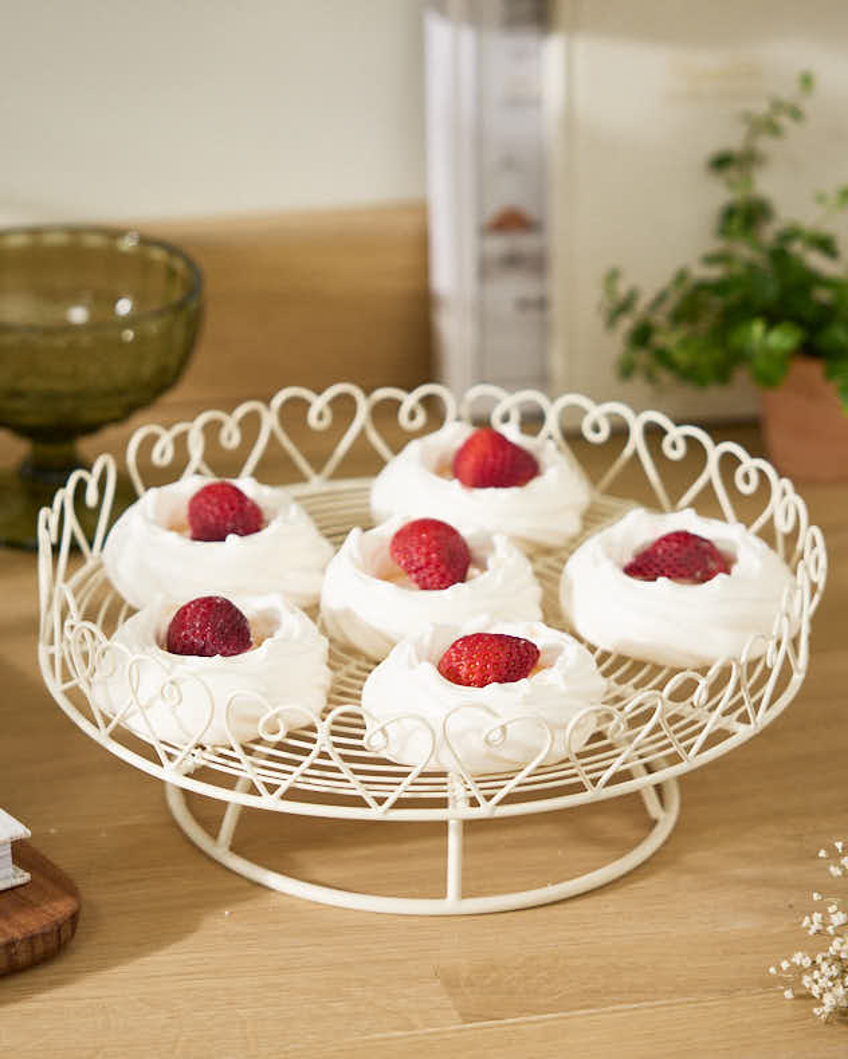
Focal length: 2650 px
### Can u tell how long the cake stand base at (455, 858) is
close to 0.178 metres

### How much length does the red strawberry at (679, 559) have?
It's 0.039 metres long.

